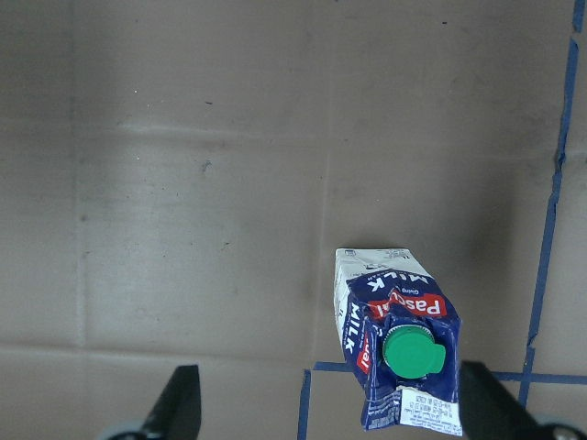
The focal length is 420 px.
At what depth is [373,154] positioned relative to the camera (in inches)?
17.01

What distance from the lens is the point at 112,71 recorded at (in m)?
0.419

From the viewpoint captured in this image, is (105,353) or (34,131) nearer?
(34,131)

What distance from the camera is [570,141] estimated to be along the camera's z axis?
430mm

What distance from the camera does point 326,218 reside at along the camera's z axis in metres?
0.442

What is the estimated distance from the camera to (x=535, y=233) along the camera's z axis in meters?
0.444

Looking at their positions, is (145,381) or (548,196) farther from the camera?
(145,381)

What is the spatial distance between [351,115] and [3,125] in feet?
1.158

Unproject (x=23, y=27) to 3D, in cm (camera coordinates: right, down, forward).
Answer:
(-27.0, -18.7, 41.2)

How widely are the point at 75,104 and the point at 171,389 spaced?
38.7 centimetres

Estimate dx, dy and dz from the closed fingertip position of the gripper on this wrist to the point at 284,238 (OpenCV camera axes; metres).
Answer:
(-0.026, -0.037, 0.285)

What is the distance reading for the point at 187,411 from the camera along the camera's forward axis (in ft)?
0.424

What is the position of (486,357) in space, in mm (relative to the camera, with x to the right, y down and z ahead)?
(206, 155, 465)

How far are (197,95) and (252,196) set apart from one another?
0.375 feet

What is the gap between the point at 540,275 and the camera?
0.451 metres

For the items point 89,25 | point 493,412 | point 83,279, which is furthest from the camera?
point 83,279

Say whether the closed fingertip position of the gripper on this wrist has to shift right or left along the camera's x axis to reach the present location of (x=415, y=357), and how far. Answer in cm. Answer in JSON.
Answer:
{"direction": "right", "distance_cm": 6.1}

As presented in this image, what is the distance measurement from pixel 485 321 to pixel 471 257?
7.4 cm

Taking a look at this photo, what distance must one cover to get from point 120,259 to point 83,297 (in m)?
0.059

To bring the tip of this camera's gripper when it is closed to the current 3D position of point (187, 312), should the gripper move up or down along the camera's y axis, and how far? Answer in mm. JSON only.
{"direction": "down", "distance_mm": 42}

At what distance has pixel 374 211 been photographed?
44.1 centimetres

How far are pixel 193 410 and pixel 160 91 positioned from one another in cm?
35.7

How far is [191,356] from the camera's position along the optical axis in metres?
0.463

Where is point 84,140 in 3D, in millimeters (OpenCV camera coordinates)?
(-217, -78, 429)

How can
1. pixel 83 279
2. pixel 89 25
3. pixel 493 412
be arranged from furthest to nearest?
pixel 83 279 → pixel 89 25 → pixel 493 412

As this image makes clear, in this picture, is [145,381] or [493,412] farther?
[145,381]

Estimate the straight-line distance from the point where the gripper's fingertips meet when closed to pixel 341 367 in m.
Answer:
0.326
